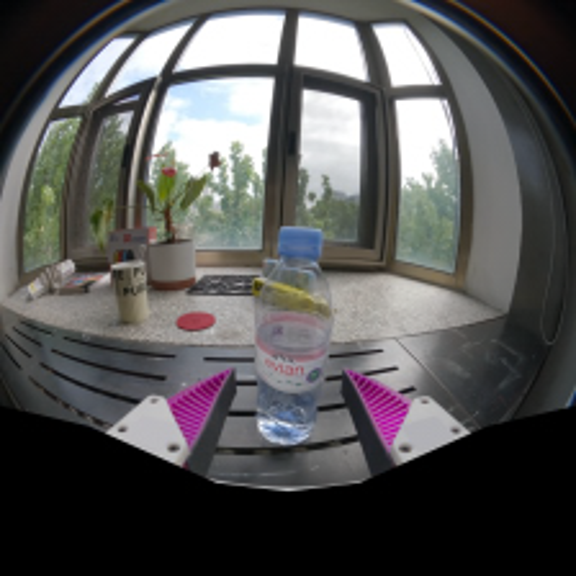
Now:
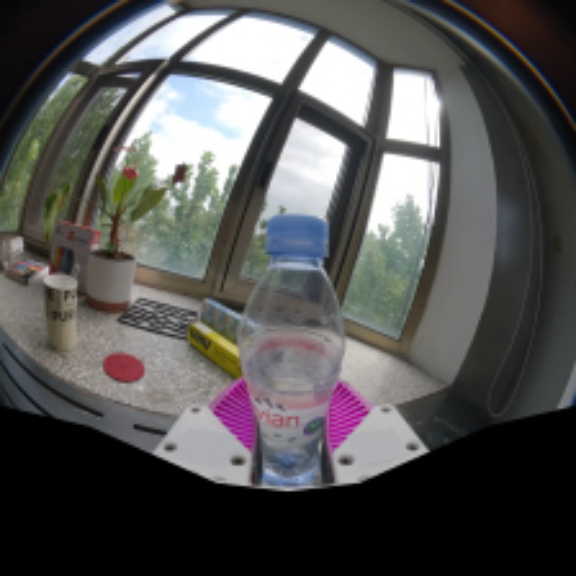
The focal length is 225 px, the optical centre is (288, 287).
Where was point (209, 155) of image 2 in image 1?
[238, 145]
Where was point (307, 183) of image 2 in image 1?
[333, 143]
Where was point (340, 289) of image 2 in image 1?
[391, 234]
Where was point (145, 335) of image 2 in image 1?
[214, 298]
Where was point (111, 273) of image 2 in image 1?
[174, 255]
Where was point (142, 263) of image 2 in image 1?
[201, 249]
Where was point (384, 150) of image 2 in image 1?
[394, 97]
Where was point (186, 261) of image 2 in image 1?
[241, 236]
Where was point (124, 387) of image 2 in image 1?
[196, 333]
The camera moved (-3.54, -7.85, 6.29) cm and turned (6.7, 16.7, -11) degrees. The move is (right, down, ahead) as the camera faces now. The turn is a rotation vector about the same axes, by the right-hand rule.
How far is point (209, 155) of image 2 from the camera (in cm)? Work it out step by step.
Same point in image 1: (238, 145)
Lens distortion: too large to triangulate
Depth ~ 83.5 cm
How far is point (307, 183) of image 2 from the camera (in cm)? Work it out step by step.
Same point in image 1: (333, 143)
Lens distortion: too large to triangulate
Depth ~ 101.5 cm
